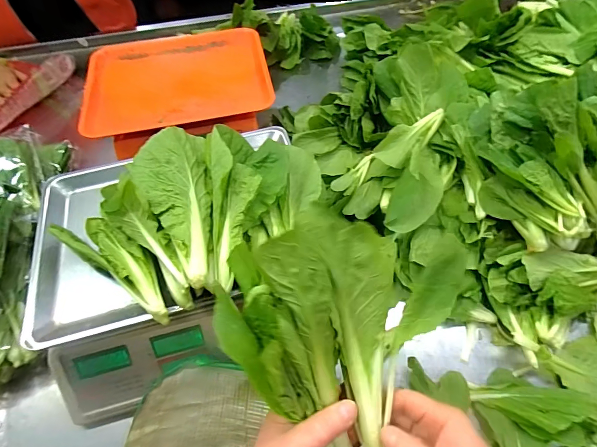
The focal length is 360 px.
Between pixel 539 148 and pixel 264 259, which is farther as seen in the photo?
pixel 539 148

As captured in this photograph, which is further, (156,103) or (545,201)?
(156,103)

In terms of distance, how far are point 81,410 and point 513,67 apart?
0.776 metres

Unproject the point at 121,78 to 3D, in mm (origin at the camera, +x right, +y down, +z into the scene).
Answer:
(-295, -241, 594)

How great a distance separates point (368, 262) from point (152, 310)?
211mm

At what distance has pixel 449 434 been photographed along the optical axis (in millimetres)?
270

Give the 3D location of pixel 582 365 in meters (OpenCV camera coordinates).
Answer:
(0.352, 0.176, 0.442)

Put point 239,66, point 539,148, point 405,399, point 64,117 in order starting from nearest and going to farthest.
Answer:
point 405,399
point 539,148
point 239,66
point 64,117

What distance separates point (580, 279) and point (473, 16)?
45.6 cm

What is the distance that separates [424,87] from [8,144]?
62.0cm

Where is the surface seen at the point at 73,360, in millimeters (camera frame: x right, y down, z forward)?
(-257, 157, 405)

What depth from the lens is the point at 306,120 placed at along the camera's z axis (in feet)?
1.959

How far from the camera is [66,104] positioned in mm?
764

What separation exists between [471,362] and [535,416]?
8.2cm

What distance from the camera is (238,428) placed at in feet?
1.366

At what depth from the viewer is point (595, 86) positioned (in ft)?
1.351

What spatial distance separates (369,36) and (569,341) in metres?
0.599

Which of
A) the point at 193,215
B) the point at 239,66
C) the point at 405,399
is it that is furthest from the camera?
the point at 239,66

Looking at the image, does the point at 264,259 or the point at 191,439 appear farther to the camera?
the point at 191,439

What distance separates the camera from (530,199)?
43.6cm

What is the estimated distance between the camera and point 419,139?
50.1 centimetres

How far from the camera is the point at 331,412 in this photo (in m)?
0.282

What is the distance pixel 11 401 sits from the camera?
467 millimetres
